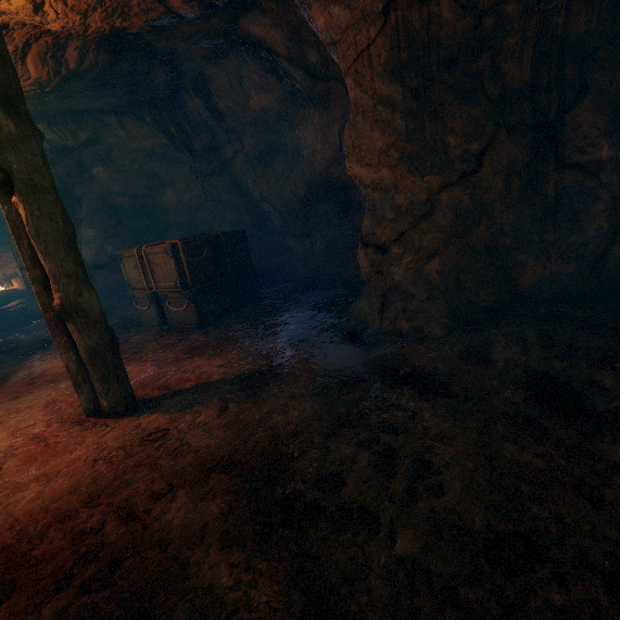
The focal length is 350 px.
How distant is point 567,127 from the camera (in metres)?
5.11

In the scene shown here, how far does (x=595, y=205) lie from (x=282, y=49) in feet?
18.3

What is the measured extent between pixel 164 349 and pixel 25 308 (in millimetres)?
11320

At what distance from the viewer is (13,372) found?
6200mm

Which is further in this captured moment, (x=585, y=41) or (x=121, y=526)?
(x=585, y=41)

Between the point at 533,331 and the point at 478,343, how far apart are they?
0.54 meters

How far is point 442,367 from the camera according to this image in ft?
12.3

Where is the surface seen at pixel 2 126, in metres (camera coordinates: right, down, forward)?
(-2.70, -1.61, 3.12)

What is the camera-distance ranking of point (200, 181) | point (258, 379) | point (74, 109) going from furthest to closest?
point (200, 181), point (74, 109), point (258, 379)

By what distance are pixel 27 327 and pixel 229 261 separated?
6935mm

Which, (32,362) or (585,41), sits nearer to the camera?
(585,41)

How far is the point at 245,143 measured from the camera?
9.51 m

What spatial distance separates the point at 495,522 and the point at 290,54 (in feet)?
23.4

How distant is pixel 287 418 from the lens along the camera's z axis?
335cm

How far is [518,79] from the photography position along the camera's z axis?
193 inches

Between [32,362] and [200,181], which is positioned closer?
[32,362]

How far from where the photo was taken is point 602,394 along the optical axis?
8.79 ft

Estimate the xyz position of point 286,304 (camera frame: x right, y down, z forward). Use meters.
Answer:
(-0.53, -0.11, 7.66)

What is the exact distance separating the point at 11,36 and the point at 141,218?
717 centimetres

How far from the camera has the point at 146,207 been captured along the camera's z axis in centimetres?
1184

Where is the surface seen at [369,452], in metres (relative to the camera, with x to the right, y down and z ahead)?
(0.48, 1.14, 2.73)

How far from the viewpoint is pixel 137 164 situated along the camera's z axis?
10528mm

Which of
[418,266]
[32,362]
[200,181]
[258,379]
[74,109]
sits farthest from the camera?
[200,181]
